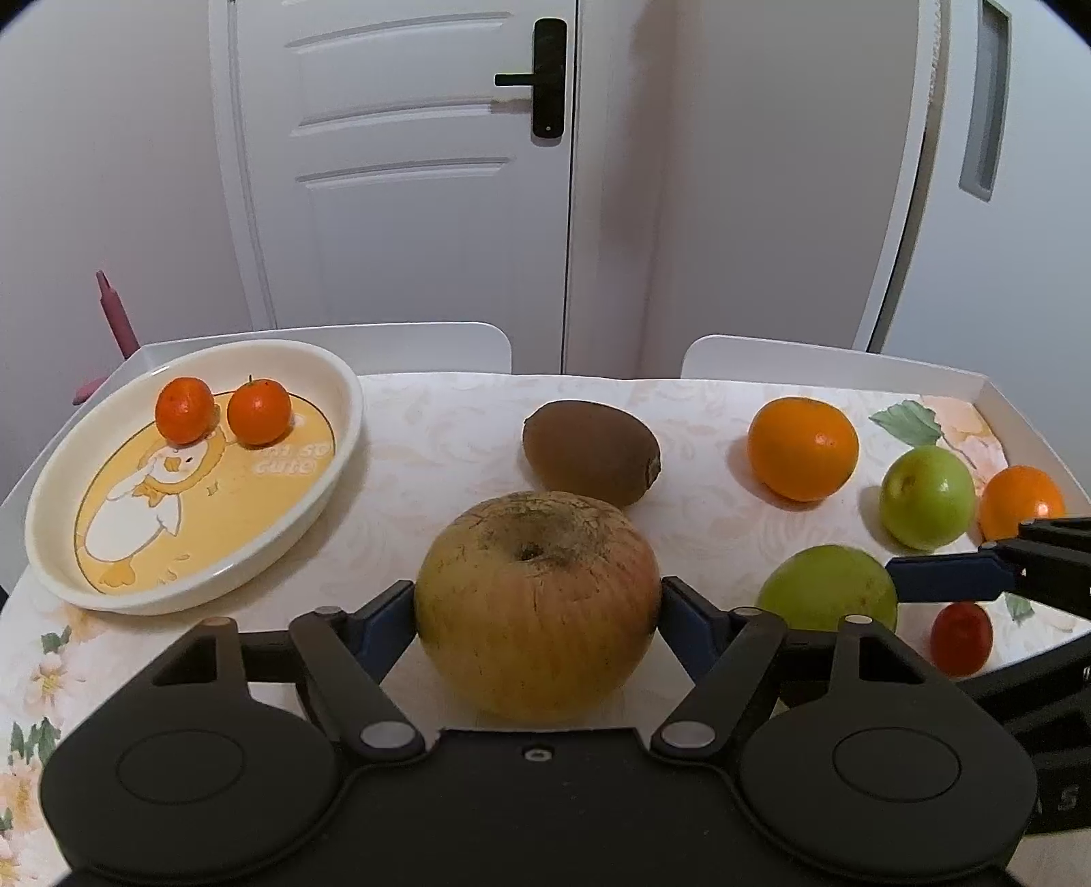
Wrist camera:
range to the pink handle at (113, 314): 0.34 metres
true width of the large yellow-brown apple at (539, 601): 0.07 metres
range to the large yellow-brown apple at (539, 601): 0.12 metres
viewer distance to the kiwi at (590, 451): 0.22 metres
